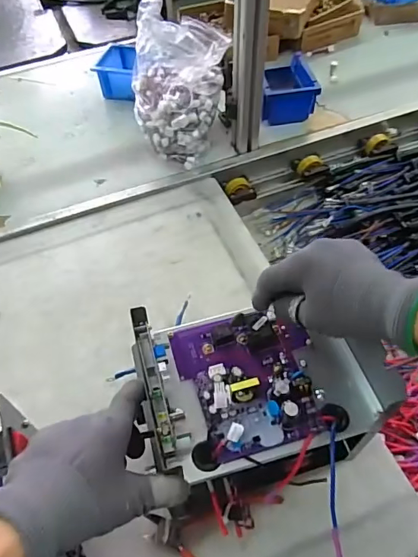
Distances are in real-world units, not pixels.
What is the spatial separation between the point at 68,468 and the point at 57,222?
513 mm

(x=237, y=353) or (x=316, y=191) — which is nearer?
(x=237, y=353)

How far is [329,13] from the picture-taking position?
39.45 inches

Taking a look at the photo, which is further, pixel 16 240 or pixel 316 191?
pixel 316 191

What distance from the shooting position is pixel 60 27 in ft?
3.736

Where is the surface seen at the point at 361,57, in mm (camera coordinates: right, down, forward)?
(332, -484, 994)

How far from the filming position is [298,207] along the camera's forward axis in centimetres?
84.5

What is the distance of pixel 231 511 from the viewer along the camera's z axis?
45.9cm

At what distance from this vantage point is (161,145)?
77.9 cm

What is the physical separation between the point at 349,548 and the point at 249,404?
0.200 metres

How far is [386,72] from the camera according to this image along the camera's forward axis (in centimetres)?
98.1

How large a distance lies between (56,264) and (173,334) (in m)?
0.320

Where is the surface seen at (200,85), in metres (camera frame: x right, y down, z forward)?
(-0.013, -0.319, 0.739)

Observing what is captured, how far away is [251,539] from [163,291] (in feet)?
1.068

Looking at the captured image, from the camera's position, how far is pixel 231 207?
2.516 ft

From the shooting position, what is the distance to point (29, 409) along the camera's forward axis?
56.3cm

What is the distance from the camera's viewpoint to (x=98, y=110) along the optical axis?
931 mm

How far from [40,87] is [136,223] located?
48.3 cm

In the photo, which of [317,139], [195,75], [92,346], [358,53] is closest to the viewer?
[92,346]

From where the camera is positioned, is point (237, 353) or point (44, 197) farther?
point (44, 197)

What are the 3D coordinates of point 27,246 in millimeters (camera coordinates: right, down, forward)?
(-296, -52, 720)

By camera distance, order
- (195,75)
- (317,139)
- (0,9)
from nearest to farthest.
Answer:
(195,75), (317,139), (0,9)

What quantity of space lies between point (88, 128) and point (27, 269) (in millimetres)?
353
